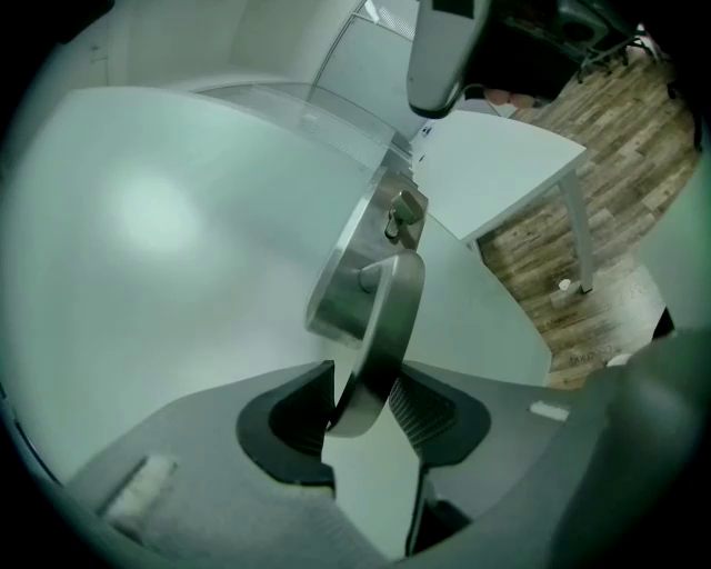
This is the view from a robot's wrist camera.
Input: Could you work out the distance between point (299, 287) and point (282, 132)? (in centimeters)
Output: 76.8 centimetres
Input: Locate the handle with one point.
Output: (382, 323)
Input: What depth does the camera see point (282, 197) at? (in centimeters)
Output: 44.1 centimetres
